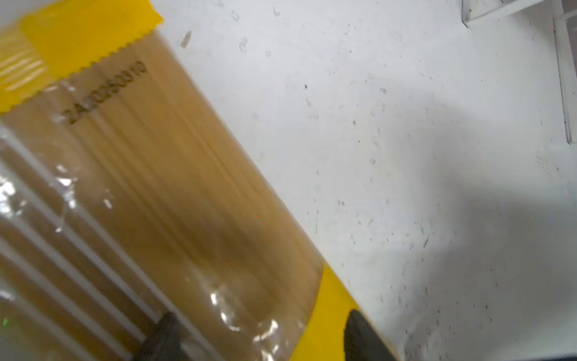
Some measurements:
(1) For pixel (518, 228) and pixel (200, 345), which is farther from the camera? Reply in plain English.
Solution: Pixel (518, 228) is the farther one.
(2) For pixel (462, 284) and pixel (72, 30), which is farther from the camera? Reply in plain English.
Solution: Pixel (462, 284) is the farther one.
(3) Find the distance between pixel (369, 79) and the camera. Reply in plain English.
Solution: Depth: 0.205 m.
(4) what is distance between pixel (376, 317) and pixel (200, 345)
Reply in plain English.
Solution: About 0.114 m.
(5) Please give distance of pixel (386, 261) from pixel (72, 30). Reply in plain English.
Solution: Around 0.183 m.
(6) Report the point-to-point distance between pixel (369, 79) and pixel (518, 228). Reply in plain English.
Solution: Just about 0.227 m.
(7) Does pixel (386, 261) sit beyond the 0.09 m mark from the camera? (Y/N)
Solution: Y
